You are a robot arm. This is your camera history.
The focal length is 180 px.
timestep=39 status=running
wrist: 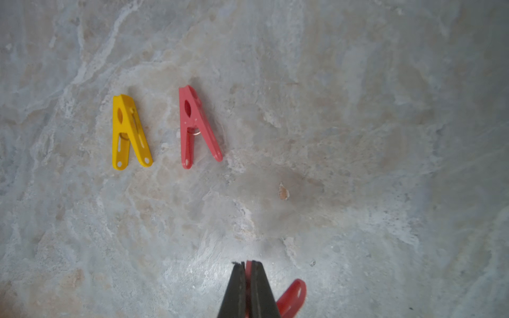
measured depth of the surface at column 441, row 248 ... 11.7 cm
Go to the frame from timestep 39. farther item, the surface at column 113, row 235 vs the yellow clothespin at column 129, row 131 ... the surface at column 113, row 235
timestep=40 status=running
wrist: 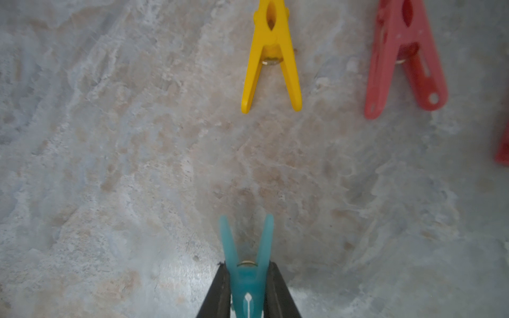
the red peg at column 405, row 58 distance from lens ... 8.6 cm
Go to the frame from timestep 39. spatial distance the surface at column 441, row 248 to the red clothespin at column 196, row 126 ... 18.4 cm
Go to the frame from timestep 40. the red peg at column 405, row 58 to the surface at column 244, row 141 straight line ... 8.7 cm
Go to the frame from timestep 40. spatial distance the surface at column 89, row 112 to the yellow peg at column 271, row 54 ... 11.5 cm
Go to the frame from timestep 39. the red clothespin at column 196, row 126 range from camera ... 13.5 cm
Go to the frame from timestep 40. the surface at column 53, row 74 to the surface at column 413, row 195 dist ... 22.2 cm
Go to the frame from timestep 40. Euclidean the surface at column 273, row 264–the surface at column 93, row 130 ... 13.1 cm
